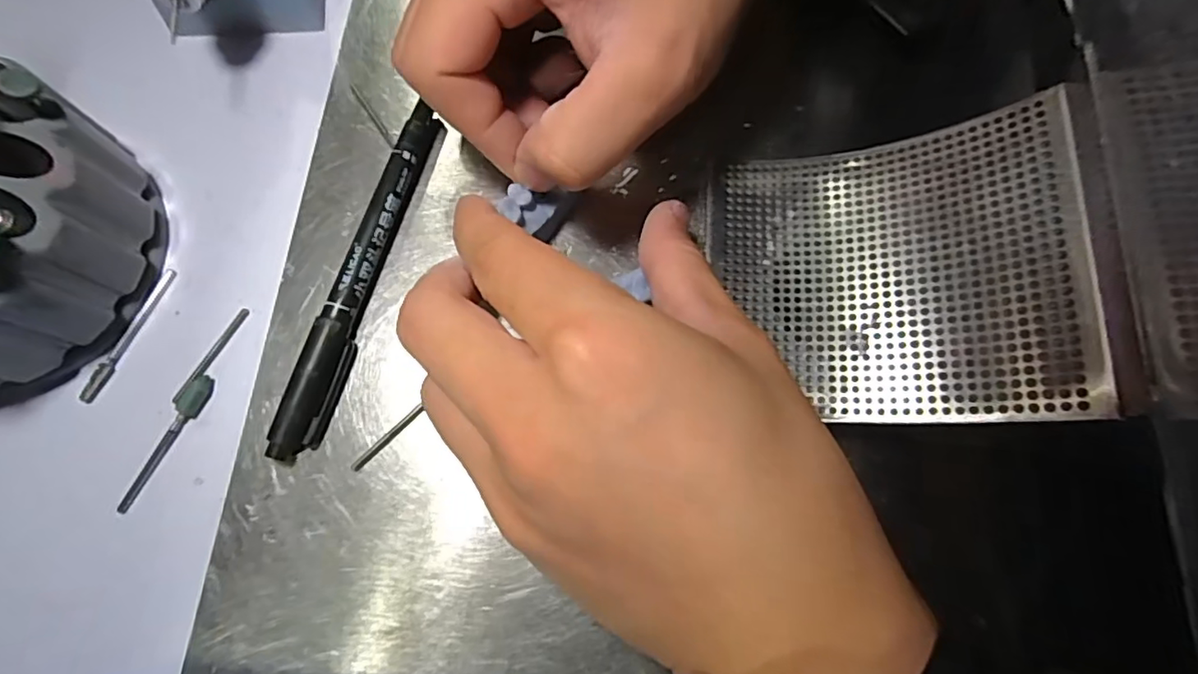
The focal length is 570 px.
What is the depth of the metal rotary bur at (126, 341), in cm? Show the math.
Edges: (175, 270), (82, 402)
True span across the view ≈ 5.5 cm
Span in the image = √((175 - 82)² + (402 - 270)²) = 161 px
Distance = focal length × true span / span in the image = 570 × 5.5 / 161 = 19.5 cm
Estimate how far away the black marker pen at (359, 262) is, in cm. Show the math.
Edges: (428, 106), (284, 462)
True span across the view ≈ 13.3 cm
Span in the image = √((428 - 284)² + (462 - 106)²) = 384 px
Distance = focal length × true span / span in the image = 570 × 13.3 / 384 = 19.7 cm
